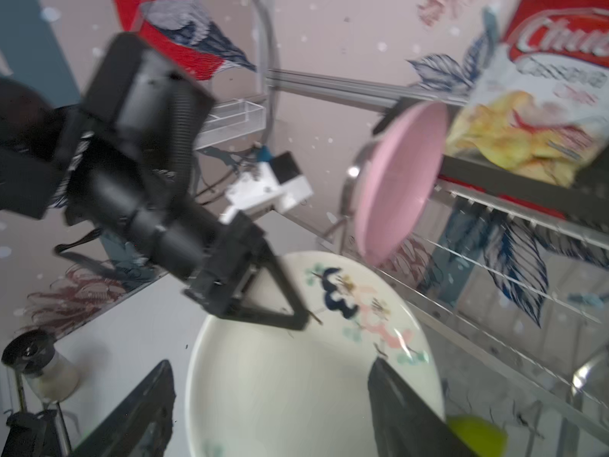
**Question:** In the wrist camera image, what side-to-side and up-down translation aligns the tool tip with the drawing-decorated white plate at pixel (305,376) in cm? Roughly is fine.
**Answer:** 3 to the right / 11 down

